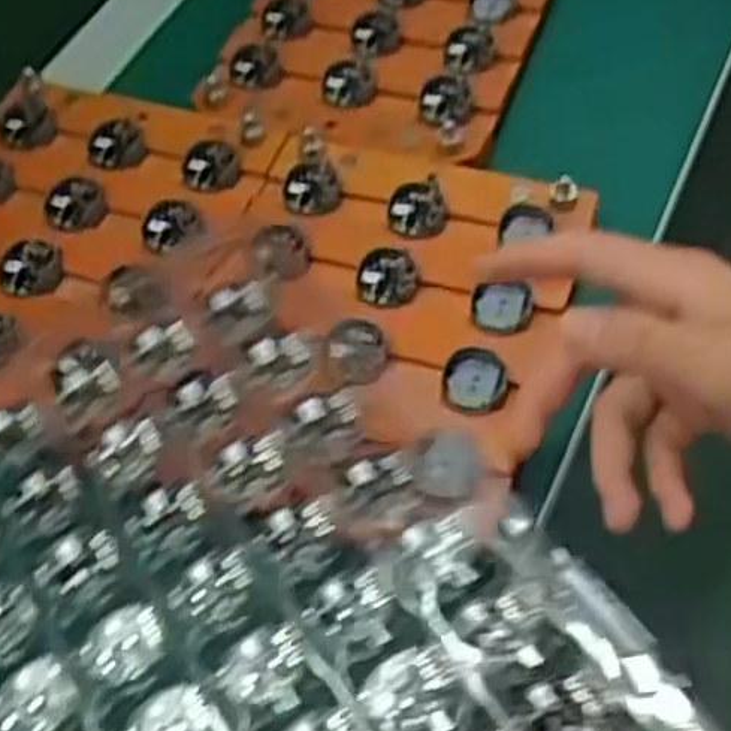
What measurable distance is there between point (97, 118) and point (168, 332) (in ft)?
0.518

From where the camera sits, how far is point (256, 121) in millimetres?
465

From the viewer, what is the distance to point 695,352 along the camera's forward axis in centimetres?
30.2

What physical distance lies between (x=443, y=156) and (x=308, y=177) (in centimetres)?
6.2

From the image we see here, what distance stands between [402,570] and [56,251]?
0.231 meters

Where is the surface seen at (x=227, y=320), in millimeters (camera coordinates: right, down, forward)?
(-51, -16, 374)

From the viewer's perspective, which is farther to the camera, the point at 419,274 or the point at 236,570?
the point at 419,274

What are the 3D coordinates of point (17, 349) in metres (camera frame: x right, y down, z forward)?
(-0.140, -0.006, 0.411)

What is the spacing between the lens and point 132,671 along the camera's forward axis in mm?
300

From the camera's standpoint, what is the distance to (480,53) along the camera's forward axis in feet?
1.654

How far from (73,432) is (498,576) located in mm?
164

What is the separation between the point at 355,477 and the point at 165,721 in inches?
3.77

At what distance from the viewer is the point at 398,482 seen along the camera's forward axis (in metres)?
0.331

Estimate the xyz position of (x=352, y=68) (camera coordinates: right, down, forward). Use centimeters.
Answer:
(-0.6, -14.6, 50.2)

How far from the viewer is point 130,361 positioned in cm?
37.8

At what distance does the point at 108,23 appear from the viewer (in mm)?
1028

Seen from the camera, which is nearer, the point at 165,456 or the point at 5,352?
the point at 165,456

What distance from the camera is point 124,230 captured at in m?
0.453

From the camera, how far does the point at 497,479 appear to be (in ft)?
1.219

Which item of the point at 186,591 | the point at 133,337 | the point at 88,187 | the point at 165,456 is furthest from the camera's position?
the point at 88,187

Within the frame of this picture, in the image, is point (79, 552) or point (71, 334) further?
point (71, 334)

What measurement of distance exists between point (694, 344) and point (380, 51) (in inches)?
10.71

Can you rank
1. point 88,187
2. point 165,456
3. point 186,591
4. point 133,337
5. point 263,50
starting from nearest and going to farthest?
point 186,591, point 165,456, point 133,337, point 88,187, point 263,50
